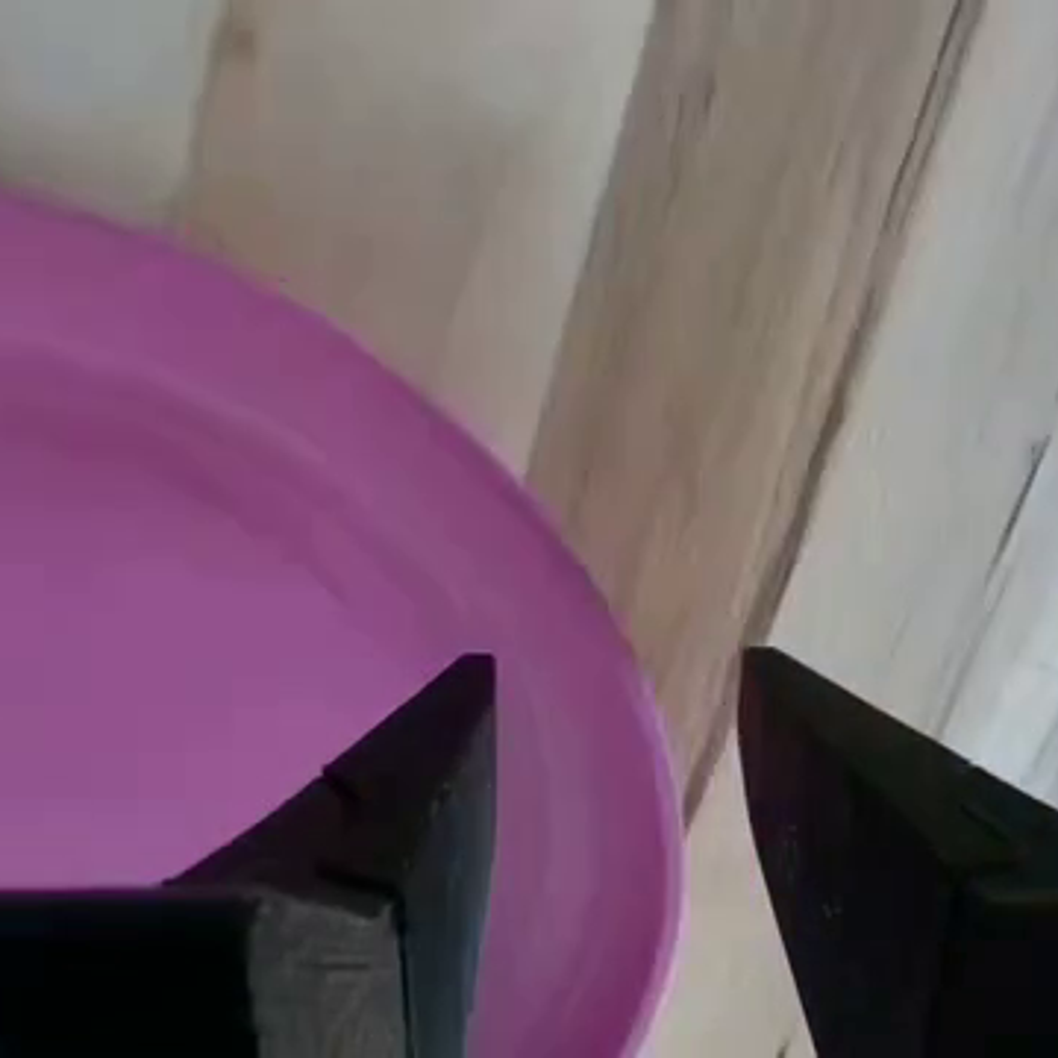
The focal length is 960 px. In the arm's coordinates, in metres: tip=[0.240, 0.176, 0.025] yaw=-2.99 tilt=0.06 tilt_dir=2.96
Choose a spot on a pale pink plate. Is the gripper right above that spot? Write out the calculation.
Pale pink plate: pixel (39, 542)
Spot straight below the gripper: (601, 604)
Offset right in the image ≈ -0.077 m
Offset up in the image ≈ 0.009 m
Image right, in the arm's axes = (cos(yaw), sin(yaw)) = (cos(-2.99), sin(-2.99)) = (-0.989, -0.151)
Image up, in the arm's axes = (-sin(yaw), cos(yaw)) = (0.151, -0.989)
Move = offset right × image right + offset up × image up = -0.077 × (-0.989, -0.151) + 0.009 × (0.151, -0.989) = (0.078, 0.003) m
New position = tip + move = (0.240, 0.176) + (0.078, 0.003) = (0.318, 0.179) m
Length of the move = √(0.078² + 0.003²) = 0.078 m
Lined up (within 0.02 m)? 0.078 ≥ 0.02, so no
